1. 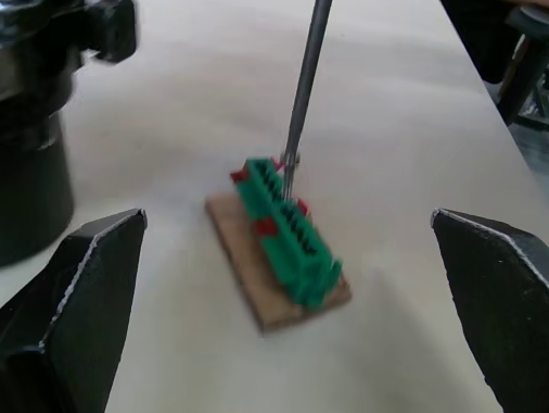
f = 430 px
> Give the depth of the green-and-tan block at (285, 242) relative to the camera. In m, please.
Somewhere near 0.109 m.
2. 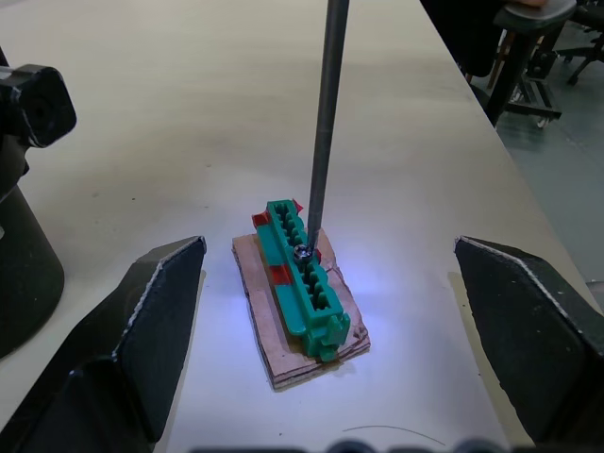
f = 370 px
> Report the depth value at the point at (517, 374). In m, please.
The depth is 0.073 m.
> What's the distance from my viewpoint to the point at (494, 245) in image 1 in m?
0.077 m.
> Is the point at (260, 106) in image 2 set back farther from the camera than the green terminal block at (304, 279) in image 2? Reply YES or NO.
YES
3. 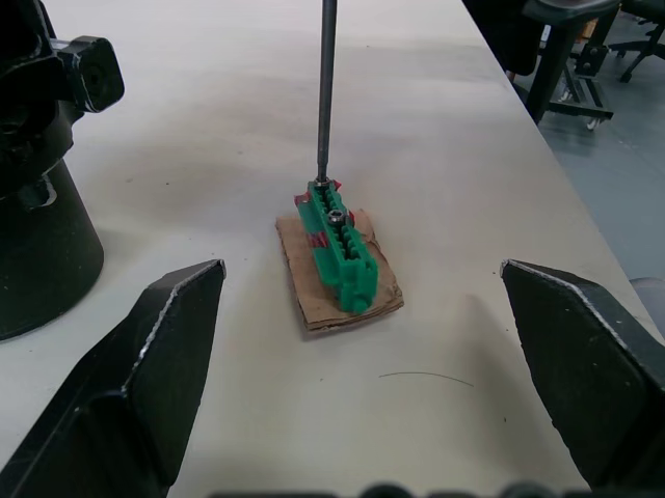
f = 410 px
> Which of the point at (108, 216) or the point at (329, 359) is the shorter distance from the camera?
The point at (329, 359) is the nearer one.
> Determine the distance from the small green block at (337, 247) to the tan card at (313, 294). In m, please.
The distance is about 0.015 m.
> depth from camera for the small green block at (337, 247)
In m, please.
The small green block at (337, 247) sits about 0.107 m away.
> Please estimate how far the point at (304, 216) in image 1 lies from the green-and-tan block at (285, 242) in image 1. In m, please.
Around 0.010 m, point to point.
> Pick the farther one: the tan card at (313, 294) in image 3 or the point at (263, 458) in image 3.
Farther: the tan card at (313, 294) in image 3
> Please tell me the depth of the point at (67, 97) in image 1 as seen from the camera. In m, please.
0.095 m.
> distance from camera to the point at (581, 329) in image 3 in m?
Somewhere near 0.070 m.
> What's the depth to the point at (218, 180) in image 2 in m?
The depth is 0.149 m.
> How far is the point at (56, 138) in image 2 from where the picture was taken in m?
Maybe 0.072 m.
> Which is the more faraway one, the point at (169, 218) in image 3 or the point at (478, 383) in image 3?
The more distant is the point at (169, 218) in image 3.
